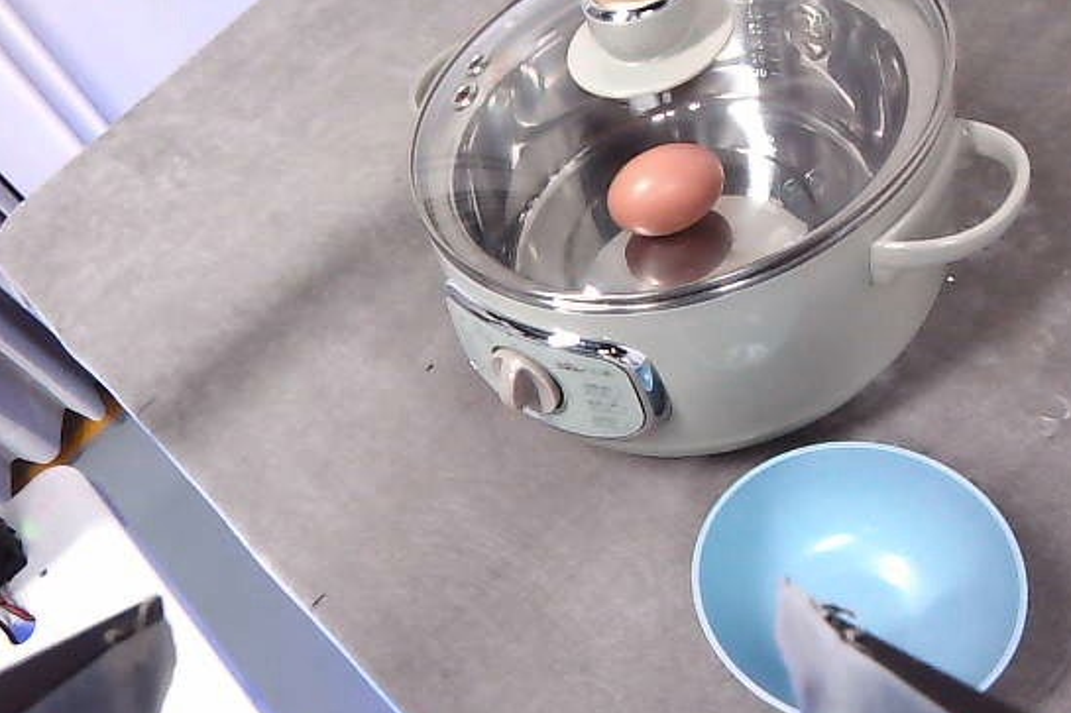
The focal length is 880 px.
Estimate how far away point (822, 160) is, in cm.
45.4
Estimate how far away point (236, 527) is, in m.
0.529
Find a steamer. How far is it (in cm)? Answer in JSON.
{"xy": [706, 374], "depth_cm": 36.6}
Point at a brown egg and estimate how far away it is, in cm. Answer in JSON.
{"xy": [665, 187], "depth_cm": 42.4}
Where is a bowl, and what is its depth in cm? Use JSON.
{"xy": [861, 572], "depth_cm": 38.4}
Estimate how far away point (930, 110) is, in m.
0.342
